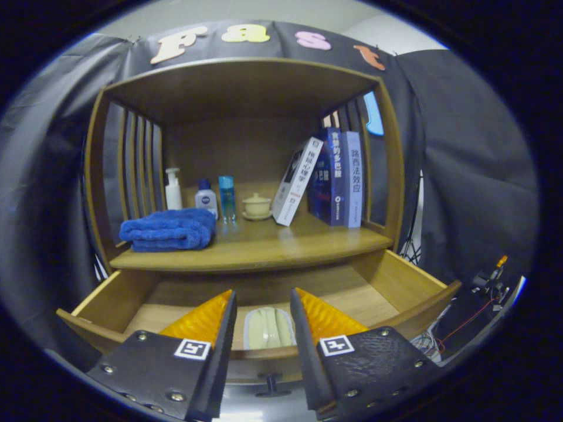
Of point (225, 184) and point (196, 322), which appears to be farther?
point (225, 184)

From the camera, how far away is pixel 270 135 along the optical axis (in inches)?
22.98

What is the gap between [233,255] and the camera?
0.969 ft

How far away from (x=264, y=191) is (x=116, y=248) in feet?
1.519

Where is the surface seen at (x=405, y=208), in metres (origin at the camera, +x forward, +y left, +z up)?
(0.897, -0.683, 0.021)

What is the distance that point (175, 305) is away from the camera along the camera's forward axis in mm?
286

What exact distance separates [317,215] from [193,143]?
46.1 cm

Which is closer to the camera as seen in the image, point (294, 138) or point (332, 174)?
point (332, 174)

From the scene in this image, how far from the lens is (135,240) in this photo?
10.85 inches

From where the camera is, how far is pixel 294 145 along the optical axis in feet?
1.995

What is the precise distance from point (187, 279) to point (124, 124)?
0.444 metres

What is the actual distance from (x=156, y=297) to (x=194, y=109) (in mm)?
546

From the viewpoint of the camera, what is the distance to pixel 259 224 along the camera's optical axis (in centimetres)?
48.0

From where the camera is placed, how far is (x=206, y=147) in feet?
1.794

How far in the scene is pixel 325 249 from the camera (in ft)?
1.020

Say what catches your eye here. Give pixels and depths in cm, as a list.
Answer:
- folded blue towel [170,230]: 29.2 cm
- cream lidded cup [257,206]: 50.1 cm
- wooden drawer [399,281]: 27.4 cm
- countertop [294,240]: 35.9 cm
- small white bottle [206,198]: 50.9 cm
- white pump bottle [173,189]: 47.4 cm

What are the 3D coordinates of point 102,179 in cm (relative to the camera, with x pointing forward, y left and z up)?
(22.0, 30.7, 7.0)

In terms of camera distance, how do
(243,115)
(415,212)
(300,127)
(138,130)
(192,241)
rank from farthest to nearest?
(415,212) → (300,127) → (243,115) → (138,130) → (192,241)
